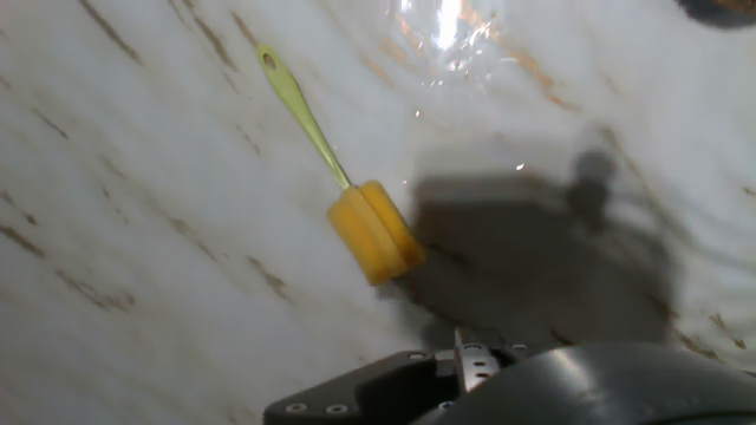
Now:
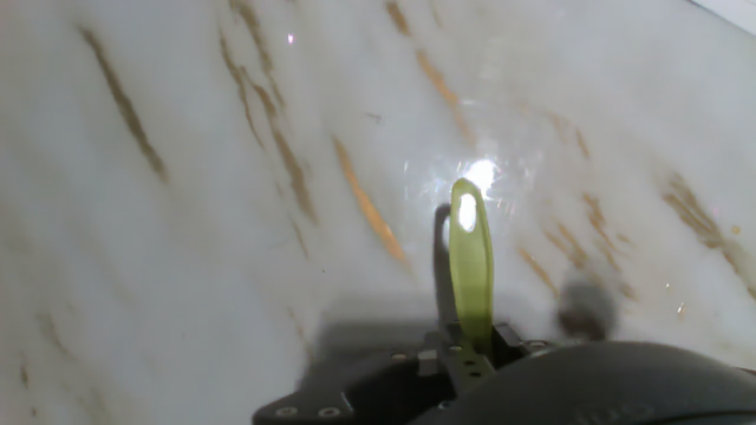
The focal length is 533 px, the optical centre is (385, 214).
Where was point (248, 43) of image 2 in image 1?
out of view
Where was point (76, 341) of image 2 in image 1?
[126, 168]
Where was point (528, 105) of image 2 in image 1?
out of view
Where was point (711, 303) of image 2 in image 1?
[485, 65]
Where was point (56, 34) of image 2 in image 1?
out of view
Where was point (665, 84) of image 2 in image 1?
out of view
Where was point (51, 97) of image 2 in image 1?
[59, 25]
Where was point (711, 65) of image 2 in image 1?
out of view
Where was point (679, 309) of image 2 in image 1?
[466, 73]
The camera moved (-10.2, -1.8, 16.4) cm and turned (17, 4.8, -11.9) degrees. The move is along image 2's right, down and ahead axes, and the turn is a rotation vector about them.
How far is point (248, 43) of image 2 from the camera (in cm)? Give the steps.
Match in image 1: out of view, so can't triangulate
Depth: about 26.3 cm
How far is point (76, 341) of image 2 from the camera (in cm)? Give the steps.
Match in image 1: (126, 168)
Lens distortion: small
Corrected for the turn = (126, 168) rotated by (-17, -4.8, 11.9) degrees = (67, 268)
Disparity in y = 268 - 341 = -73 px
Pixels from centre = 268 - 214 = 54 px
Depth = (focal length * move down - pixels from centre * move ahead) / disparity = (533 * (-1.8) - 54 * 16.4) / (-73) = (-959.4 - 885.6) / (-73) = -1845 / (-73) = 25.3 cm
